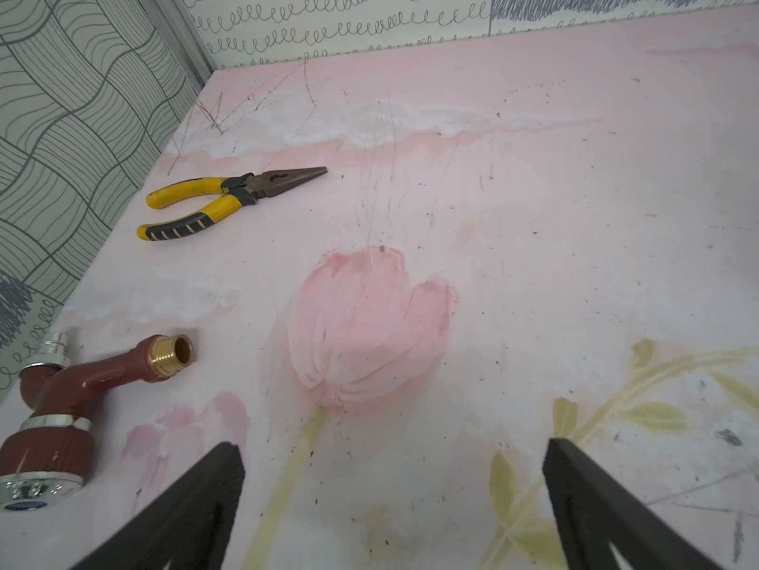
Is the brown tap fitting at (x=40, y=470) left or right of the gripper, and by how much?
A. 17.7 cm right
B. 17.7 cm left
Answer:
B
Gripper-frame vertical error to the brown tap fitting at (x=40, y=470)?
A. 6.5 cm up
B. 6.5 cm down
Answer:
B
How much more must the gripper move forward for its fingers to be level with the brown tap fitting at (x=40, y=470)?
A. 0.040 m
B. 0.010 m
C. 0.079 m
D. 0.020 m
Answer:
A
